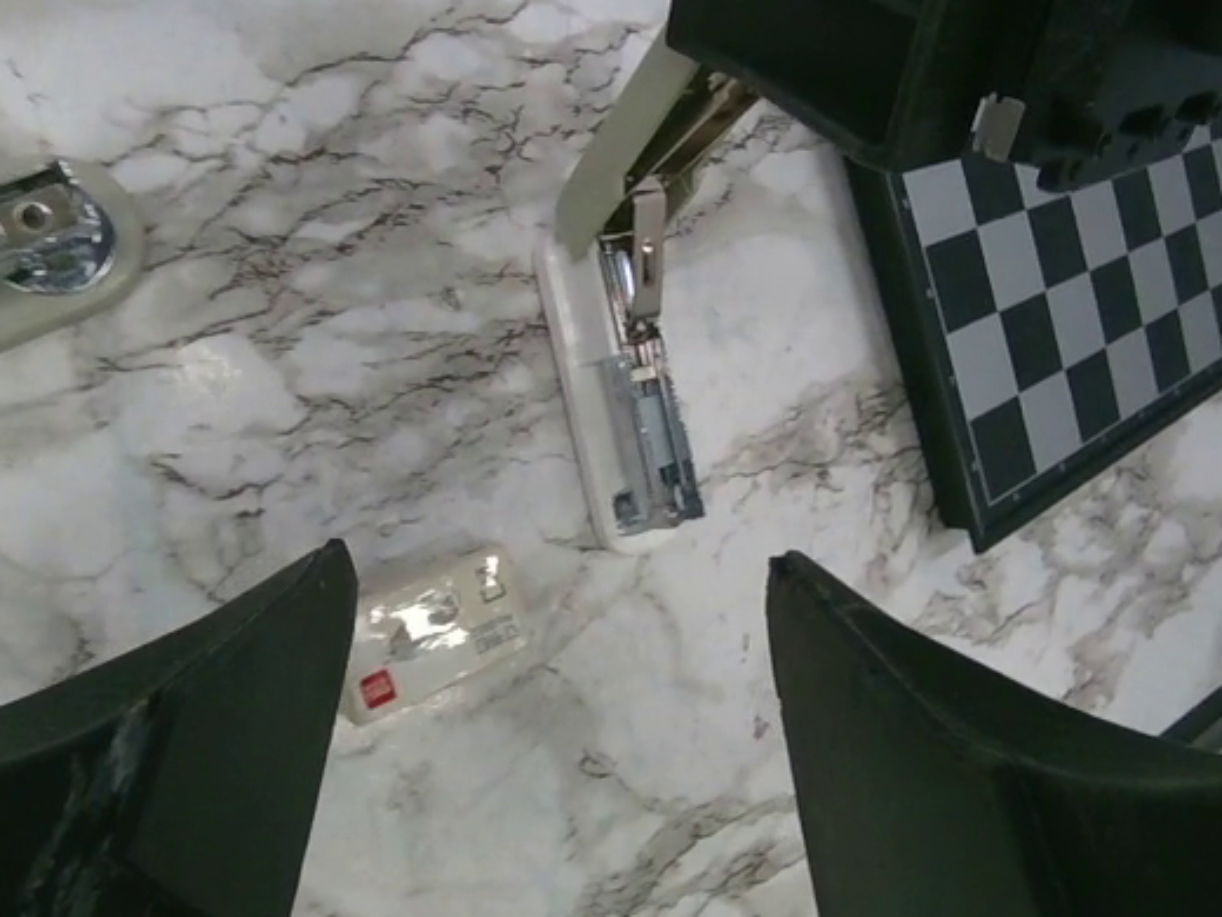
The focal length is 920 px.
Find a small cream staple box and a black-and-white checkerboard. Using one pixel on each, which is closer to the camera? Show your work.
Small cream staple box: at (431, 631), depth ≈ 24.7 cm
Black-and-white checkerboard: at (1084, 316), depth ≈ 40.8 cm
Depths: 24.7 < 40.8
Answer: small cream staple box
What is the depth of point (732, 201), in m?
0.330
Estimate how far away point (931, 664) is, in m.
0.095
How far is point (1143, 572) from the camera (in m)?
0.465
